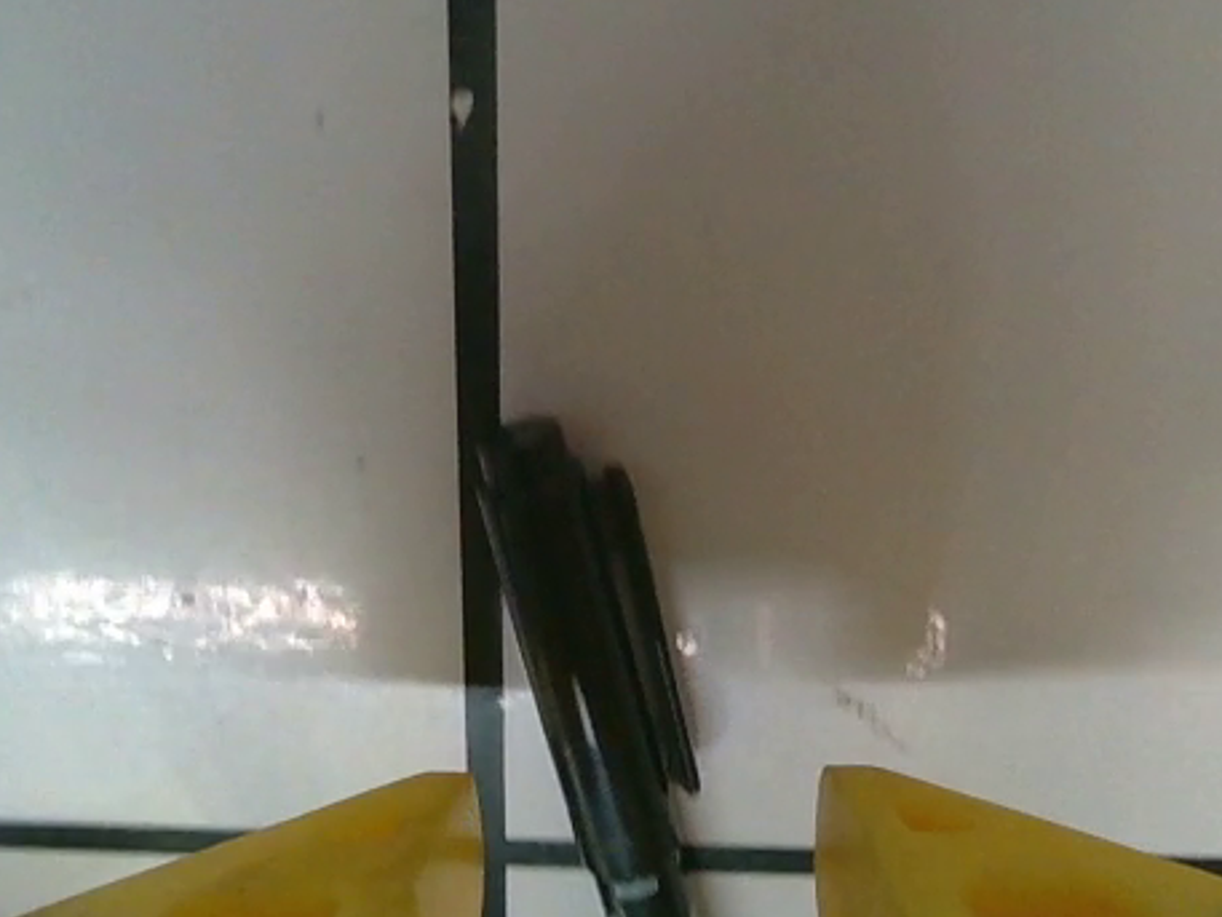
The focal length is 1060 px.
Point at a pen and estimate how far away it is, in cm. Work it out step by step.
Pixel: (584, 589)
Opposite edges: (554, 758), (687, 725)
Span in the image = √((687 - 554)² + (758 - 725)²) = 137 px
Physical span ≈ 1.4 cm
Distance = focal length × physical span / span in the image = 1060 × 1.4 / 137 = 10.8 cm
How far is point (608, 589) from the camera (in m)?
0.101
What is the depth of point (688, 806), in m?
0.112
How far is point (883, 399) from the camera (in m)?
0.096
